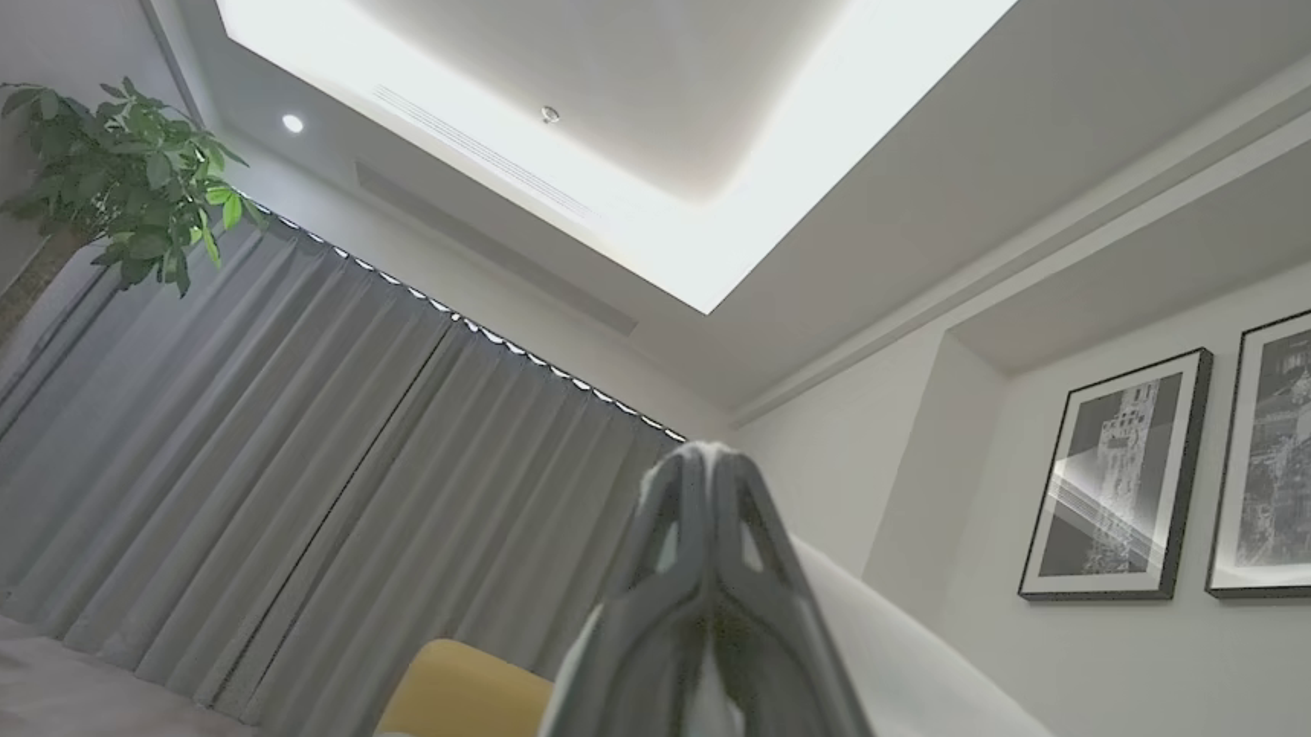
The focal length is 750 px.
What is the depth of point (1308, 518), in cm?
127.8
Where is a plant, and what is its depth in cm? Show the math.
Position in the image: (135, 189)
Edge pixels: (77, 236), (165, 106)
Size in the image = √((165 - 77)² + (236 - 106)²) = 157 px
Real size ≈ 57.9 cm
Distance = focal length · real size / size in the image = 750 · 57.9 / 157 = 276.6 cm
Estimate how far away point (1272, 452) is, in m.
1.415
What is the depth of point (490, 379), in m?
3.782
